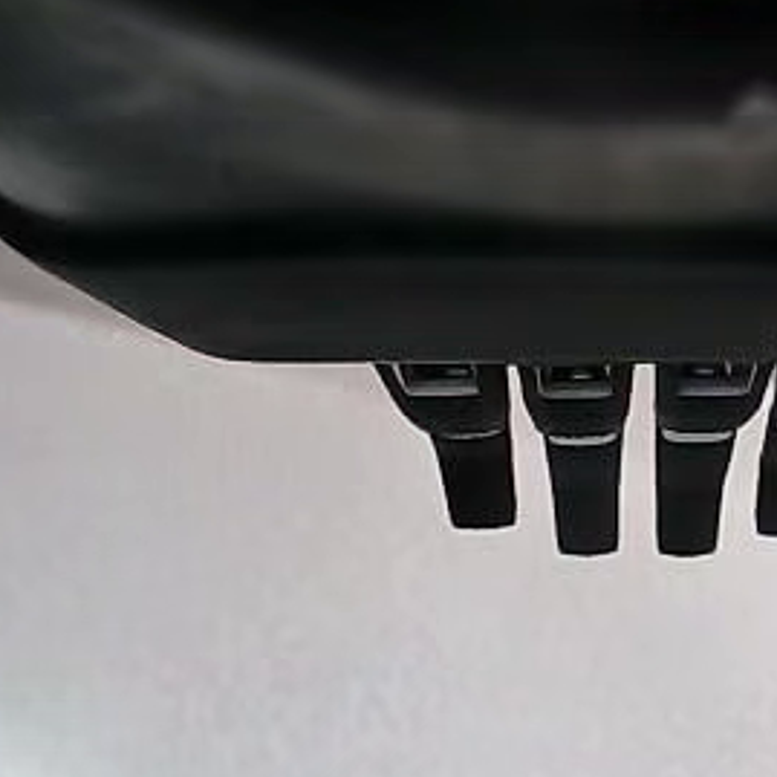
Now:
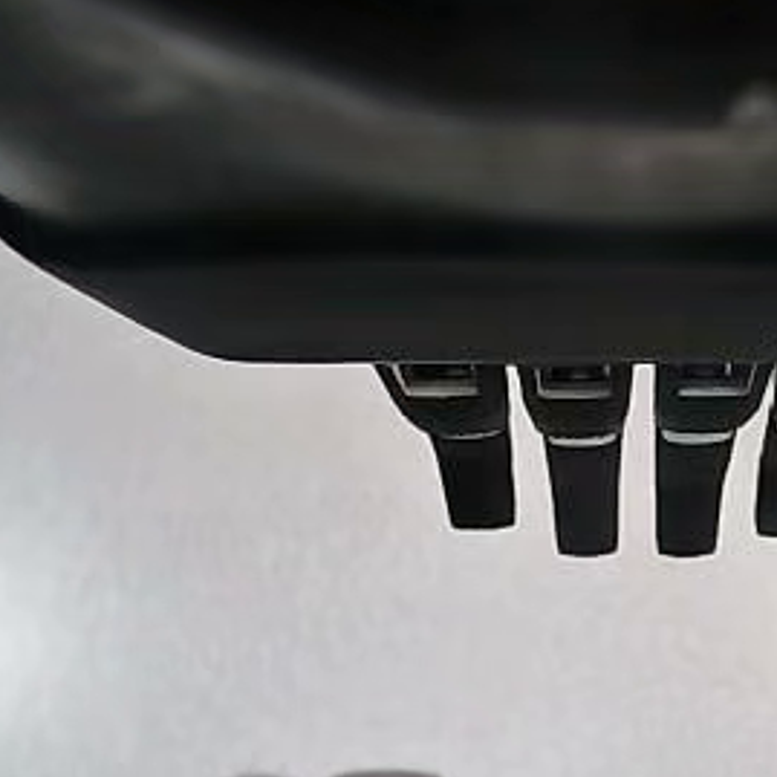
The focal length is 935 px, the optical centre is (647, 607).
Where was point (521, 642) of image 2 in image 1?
[510, 773]
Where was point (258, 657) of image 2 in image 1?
out of view
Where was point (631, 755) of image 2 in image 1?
out of view
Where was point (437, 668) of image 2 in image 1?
out of view
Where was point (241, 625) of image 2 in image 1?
out of view
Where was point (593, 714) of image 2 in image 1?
out of view
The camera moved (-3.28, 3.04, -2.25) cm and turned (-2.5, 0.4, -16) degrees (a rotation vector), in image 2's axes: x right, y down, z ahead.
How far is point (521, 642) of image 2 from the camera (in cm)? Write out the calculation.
Same point in image 1: (510, 773)
Lens distortion: small
With the camera's turn undone = (510, 773) rotated by (2.5, -0.4, 16) degrees = (470, 687)
Disparity in x = 470 - 521 = -51 px
Pixels from centre = 470 - 647 = -177 px
Depth = (focal length × move right - pixels from centre × move ahead) / disparity = (935 × (-3.28) - (-177) × (-2.25)) / (-51) = (-3066.8 - 398.25) / (-51) = -3465.05 / (-51) = 67.9 cm
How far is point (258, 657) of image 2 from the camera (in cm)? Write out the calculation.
Same point in image 1: out of view, so can't triangulate
Depth ≈ 61.0 cm
